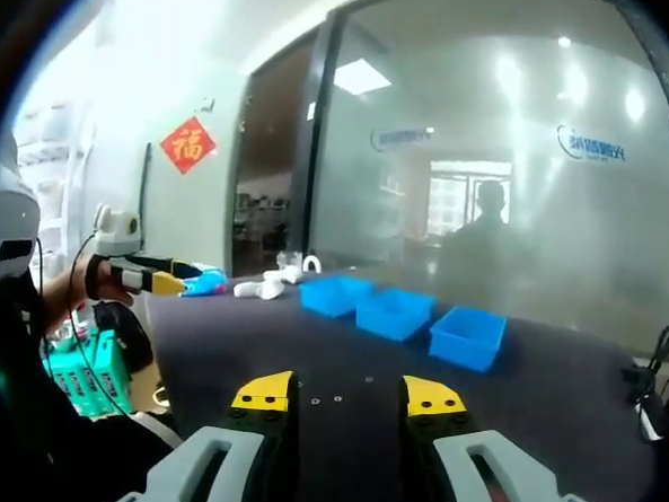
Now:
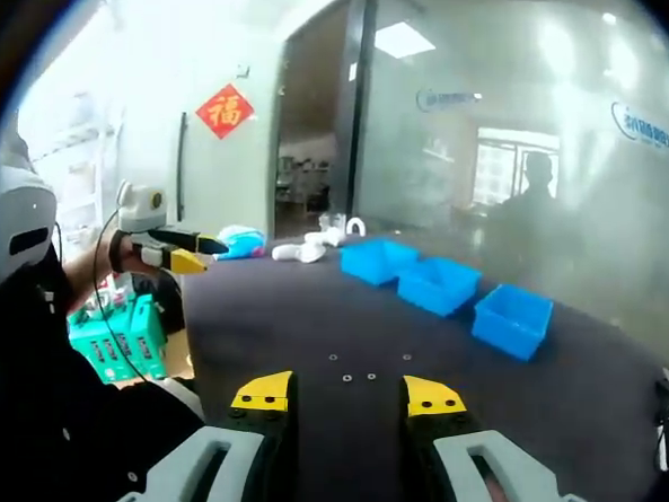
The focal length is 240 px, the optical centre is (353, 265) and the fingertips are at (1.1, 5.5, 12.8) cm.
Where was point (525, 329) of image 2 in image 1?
[480, 345]
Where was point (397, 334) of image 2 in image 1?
[358, 359]
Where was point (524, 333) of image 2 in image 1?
[480, 348]
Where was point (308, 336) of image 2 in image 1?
[274, 366]
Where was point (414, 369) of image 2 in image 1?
[381, 386]
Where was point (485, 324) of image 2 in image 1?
[442, 344]
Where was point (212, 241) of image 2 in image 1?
[186, 266]
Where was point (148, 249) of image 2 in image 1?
[129, 272]
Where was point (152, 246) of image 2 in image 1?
[133, 269]
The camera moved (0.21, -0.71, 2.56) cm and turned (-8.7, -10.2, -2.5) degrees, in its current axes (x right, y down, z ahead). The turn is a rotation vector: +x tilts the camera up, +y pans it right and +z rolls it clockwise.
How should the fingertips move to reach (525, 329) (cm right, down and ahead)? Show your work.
Match in image 1: (480, 345)
Lens distortion: too large to triangulate
Depth by eye ~ 26.4 cm
Right of the camera ~ 23.9 cm
Down from the camera ~ 9.1 cm
Offset = (right, down, depth) - fingertips = (23.9, 9.1, 26.4) - (1.1, 5.5, 12.8) = (22.8, 3.6, 13.6) cm
If I closed now, would that point be between the fingertips? no
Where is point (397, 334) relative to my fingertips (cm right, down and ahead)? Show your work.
Match in image 1: (358, 359)
Lens distortion: too large to triangulate
Depth by eye ~ 33.9 cm
Right of the camera ~ 6.4 cm
Down from the camera ~ 10.2 cm
Offset = (right, down, depth) - fingertips = (6.4, 10.2, 33.9) - (1.1, 5.5, 12.8) = (5.3, 4.7, 21.1) cm
If I closed now, would that point be between the fingertips? no
